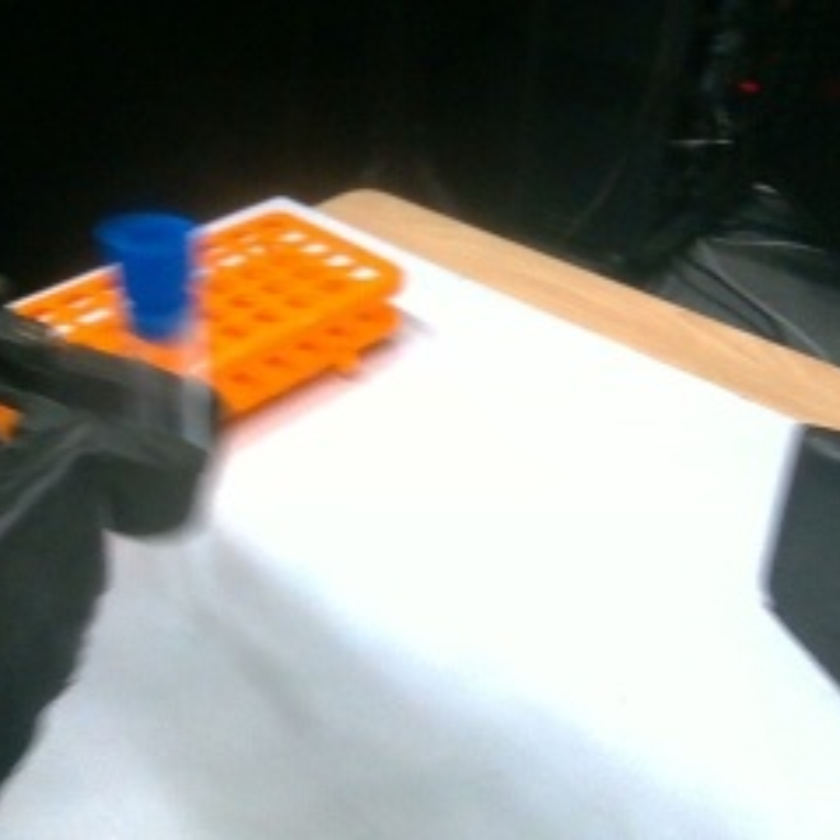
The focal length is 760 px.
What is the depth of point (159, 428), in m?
0.151
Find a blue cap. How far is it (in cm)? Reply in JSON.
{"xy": [145, 243], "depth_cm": 13.4}
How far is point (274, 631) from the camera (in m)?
0.305
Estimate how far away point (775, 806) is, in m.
0.246
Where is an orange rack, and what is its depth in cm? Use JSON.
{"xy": [295, 288], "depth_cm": 42.0}
